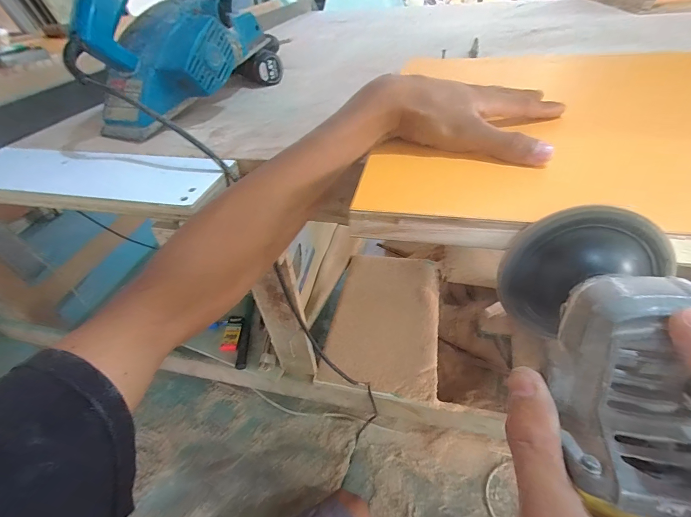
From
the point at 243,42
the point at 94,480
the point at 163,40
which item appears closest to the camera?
the point at 94,480

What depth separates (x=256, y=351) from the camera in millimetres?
831

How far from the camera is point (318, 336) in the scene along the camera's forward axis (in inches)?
44.89

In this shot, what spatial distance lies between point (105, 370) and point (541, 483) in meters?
0.240

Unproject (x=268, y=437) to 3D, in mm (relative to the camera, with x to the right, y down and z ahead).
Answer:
(-211, 492, 887)

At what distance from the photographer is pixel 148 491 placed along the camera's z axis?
808 millimetres

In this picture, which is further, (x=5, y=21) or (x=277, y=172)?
(x=5, y=21)

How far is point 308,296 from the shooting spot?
0.972 m

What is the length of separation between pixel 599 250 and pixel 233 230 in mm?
239

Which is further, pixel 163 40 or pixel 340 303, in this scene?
pixel 340 303

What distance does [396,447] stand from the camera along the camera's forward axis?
839 millimetres

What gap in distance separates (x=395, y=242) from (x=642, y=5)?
94.7cm

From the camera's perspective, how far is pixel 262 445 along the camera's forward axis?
0.872m

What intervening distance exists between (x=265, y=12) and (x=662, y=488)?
1.467 m

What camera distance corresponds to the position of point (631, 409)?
132 mm

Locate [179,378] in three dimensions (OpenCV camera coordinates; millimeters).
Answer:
(-541, 393, 1056)

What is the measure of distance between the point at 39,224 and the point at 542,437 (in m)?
2.365

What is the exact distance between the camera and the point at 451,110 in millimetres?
249

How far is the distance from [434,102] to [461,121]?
26 millimetres

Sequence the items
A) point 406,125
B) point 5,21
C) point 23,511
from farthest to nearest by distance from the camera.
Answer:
1. point 5,21
2. point 406,125
3. point 23,511

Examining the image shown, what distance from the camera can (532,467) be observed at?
0.136 m

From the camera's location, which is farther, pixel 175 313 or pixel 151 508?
pixel 151 508

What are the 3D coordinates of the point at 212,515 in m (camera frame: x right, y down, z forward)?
(-0.317, 0.612, 0.769)
